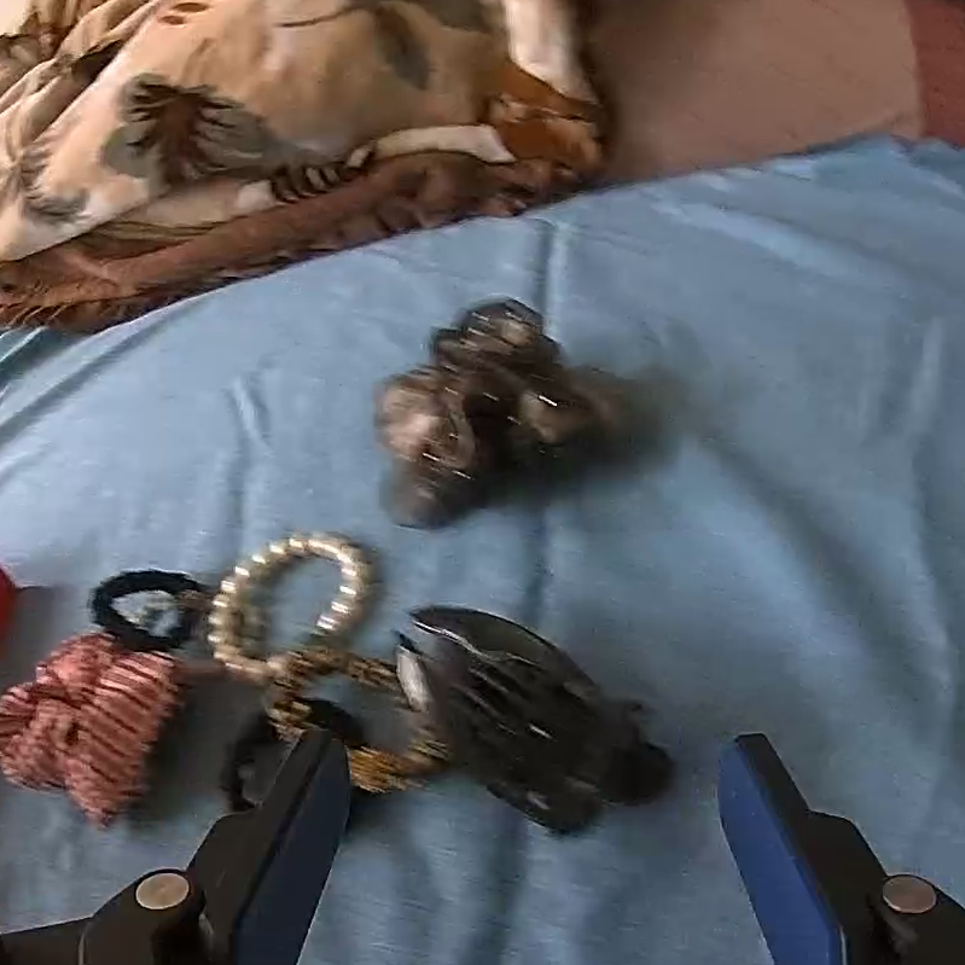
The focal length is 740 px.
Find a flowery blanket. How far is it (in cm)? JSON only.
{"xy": [256, 44], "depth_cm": 39.0}
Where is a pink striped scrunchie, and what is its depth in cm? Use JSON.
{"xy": [87, 726], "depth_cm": 22.2}
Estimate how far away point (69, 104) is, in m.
0.463
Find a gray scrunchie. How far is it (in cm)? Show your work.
Position in the image: (498, 424)
Endpoints: (386, 450), (565, 361)
Span in pixels = √((565 − 386)² + (450 − 361)²) = 200 px
Actual span ≈ 8.0 cm
Distance = focal length × actual span / span in pixels = 740 × 8.0 / 200 = 29.6 cm
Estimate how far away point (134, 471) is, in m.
0.377
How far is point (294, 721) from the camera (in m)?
0.231
